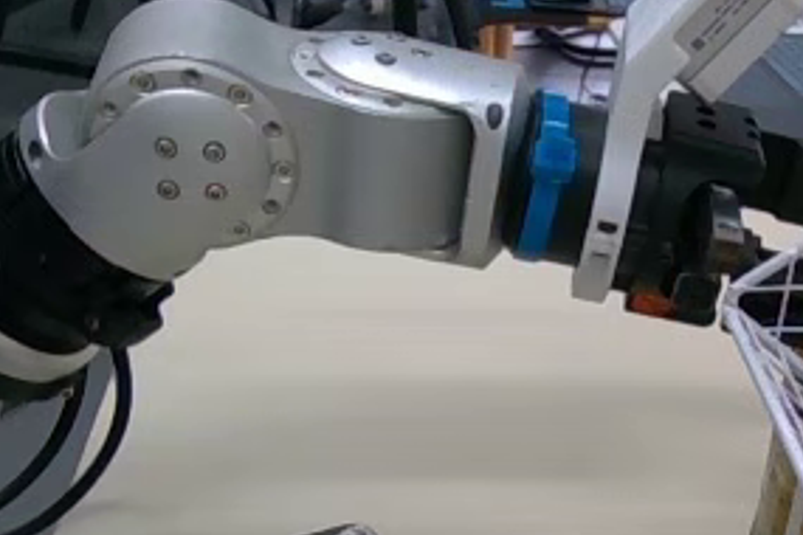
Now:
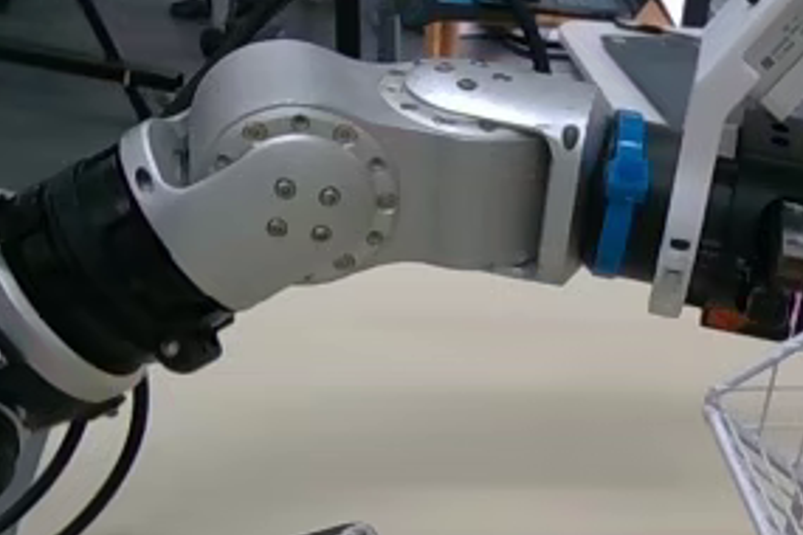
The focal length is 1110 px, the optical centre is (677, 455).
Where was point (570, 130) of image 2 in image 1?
moved
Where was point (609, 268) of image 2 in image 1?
moved
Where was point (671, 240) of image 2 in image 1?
moved
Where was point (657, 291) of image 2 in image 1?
moved
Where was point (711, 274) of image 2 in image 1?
moved
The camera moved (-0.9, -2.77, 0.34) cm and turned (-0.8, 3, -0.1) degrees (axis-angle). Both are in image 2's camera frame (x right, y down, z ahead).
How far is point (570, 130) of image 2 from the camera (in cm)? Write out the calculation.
Match in image 1: it moved, so can't triangulate
Depth: about 30.9 cm
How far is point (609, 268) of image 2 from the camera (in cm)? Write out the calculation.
Match in image 1: it moved, so can't triangulate
Depth: about 33.3 cm
